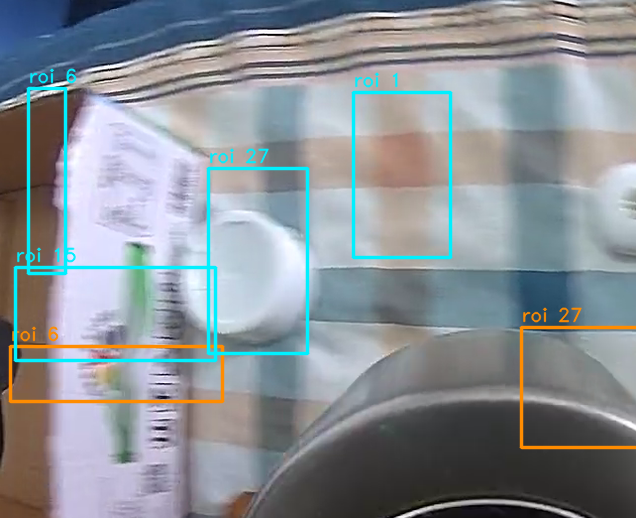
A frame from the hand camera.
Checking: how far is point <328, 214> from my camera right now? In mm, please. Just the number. 326
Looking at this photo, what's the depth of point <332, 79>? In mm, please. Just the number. 340
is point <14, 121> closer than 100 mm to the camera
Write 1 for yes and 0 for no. 0
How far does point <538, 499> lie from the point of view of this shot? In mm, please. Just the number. 64
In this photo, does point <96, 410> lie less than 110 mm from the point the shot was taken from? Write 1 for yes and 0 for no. 0
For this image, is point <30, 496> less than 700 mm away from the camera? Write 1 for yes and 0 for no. 1
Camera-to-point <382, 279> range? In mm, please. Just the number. 305
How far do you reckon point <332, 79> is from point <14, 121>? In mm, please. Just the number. 191
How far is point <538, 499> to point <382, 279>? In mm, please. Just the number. 242
